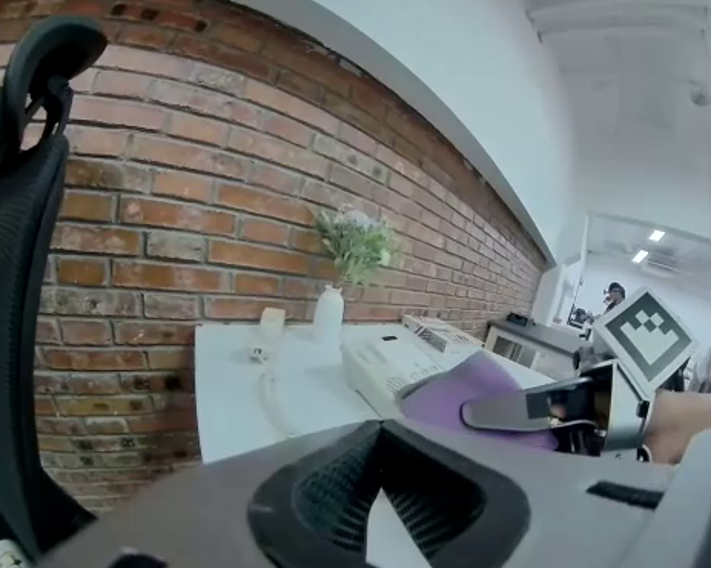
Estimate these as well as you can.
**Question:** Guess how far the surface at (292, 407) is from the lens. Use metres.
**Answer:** 0.268 metres

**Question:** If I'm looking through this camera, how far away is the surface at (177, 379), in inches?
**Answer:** 17.1 inches

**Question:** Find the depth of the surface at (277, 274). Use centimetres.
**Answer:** 53.8 centimetres

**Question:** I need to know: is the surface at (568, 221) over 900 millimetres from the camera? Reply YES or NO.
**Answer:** YES

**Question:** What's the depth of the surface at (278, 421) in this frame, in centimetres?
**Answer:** 23.8 centimetres

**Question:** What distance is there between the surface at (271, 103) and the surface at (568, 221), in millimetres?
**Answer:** 2955 millimetres

